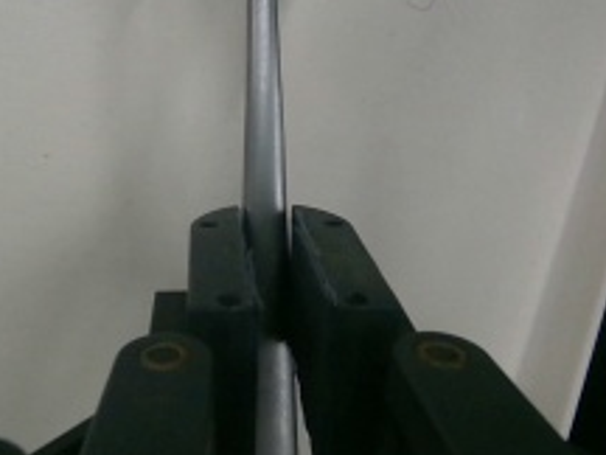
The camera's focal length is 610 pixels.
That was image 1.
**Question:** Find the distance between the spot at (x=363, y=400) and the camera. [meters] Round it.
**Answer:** 0.08 meters.

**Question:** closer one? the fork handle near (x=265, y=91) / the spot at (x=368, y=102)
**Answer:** The fork handle near (x=265, y=91).

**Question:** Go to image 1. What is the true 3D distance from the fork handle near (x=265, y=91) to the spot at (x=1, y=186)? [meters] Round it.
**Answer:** 0.06 meters.

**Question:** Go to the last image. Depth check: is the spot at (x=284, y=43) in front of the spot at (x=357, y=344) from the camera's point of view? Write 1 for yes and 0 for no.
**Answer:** 0

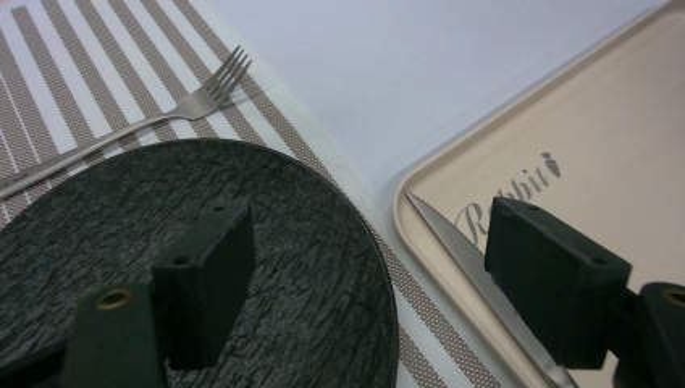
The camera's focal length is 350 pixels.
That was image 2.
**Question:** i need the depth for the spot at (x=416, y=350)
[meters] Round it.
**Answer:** 0.19 meters.

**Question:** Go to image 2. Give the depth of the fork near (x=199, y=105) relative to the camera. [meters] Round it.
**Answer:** 0.25 meters.

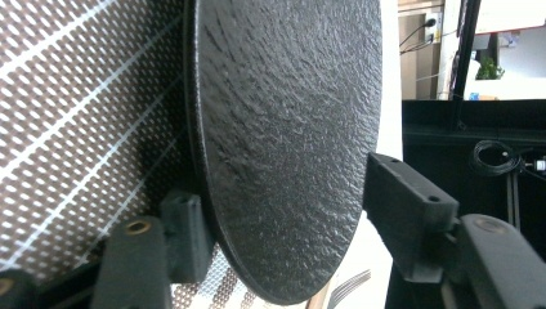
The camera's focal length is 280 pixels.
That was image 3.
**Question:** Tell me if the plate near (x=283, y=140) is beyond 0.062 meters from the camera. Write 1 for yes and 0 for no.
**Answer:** 1

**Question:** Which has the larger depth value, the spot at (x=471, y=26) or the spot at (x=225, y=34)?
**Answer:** The spot at (x=471, y=26).

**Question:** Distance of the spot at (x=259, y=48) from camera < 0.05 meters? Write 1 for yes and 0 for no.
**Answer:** 0

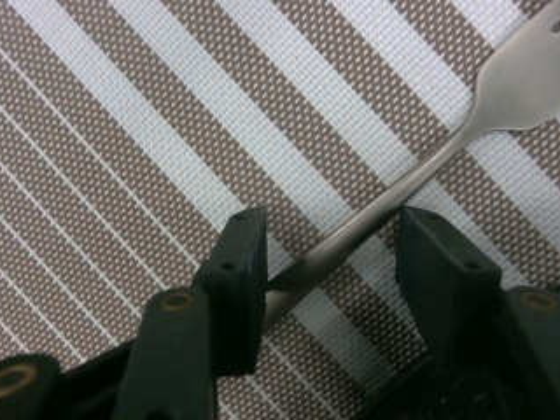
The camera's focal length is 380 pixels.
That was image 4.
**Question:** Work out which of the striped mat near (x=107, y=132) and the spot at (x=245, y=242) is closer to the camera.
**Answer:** The spot at (x=245, y=242).

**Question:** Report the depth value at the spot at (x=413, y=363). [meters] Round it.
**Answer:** 0.09 meters.

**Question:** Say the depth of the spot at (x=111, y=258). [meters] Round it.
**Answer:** 0.12 meters.

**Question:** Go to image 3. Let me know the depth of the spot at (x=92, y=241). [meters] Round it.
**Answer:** 0.07 meters.

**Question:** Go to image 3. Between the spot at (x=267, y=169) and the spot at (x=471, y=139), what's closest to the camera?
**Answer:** The spot at (x=267, y=169).

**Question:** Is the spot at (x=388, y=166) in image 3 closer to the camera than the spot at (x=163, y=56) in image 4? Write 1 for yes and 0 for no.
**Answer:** 1

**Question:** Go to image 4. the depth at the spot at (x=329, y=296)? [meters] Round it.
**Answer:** 0.11 meters.

